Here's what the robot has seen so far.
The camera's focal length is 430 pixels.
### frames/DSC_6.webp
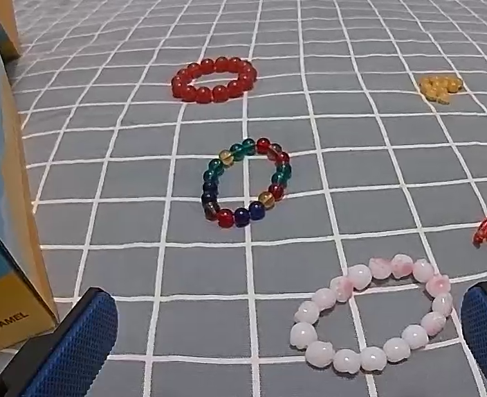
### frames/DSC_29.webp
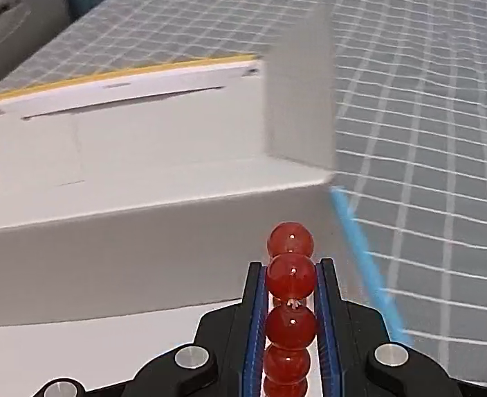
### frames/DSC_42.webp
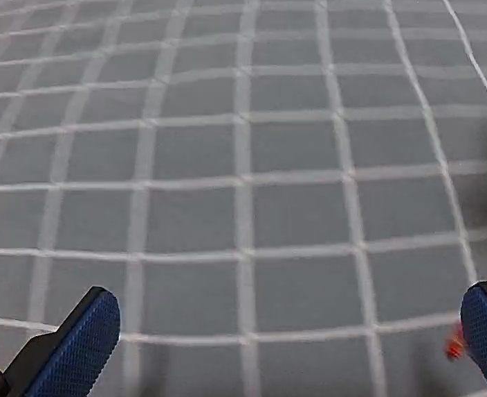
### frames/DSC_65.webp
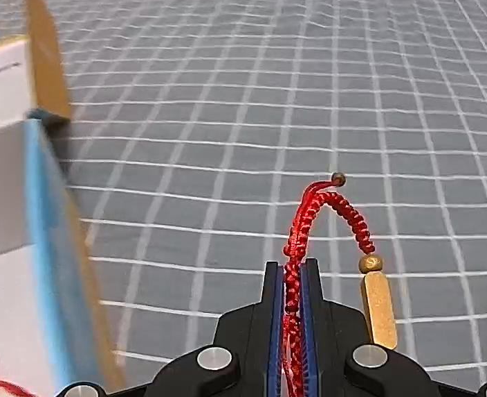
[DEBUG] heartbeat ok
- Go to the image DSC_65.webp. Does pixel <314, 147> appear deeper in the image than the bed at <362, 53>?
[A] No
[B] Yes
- [A] No
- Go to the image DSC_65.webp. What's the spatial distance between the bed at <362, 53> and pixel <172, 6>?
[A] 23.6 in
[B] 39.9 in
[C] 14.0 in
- [C] 14.0 in
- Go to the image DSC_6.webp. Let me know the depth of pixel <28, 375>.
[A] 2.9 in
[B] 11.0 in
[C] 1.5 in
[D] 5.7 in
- [A] 2.9 in
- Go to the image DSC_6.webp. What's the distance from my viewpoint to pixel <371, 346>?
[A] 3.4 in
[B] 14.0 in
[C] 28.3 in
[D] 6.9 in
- [D] 6.9 in
